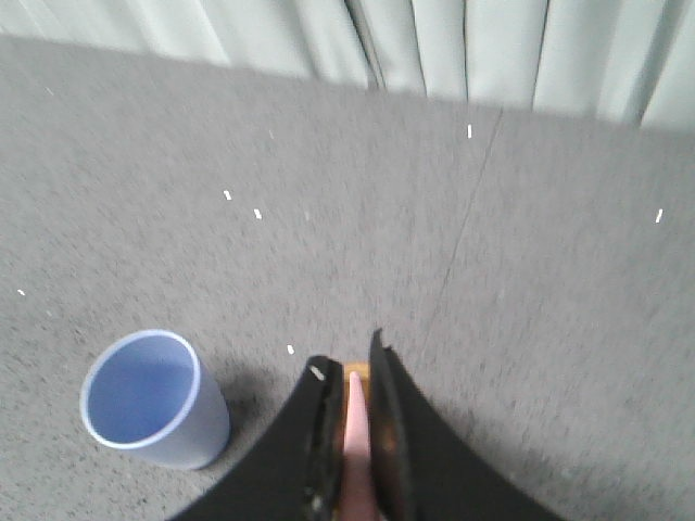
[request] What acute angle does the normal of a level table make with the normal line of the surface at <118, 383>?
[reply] 82°.
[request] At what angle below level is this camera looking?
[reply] 55°.
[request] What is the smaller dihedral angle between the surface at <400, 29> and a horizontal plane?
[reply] 89°.
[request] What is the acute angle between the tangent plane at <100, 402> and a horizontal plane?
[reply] 79°.
